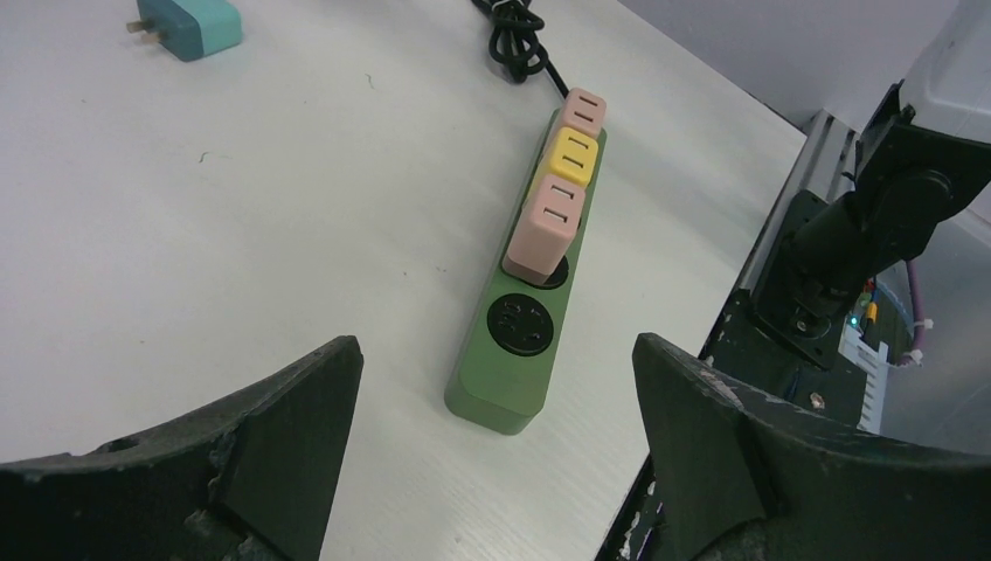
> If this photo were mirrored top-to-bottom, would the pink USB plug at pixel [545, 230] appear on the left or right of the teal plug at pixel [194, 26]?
right
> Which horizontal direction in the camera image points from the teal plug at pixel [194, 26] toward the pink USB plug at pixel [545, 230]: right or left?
right
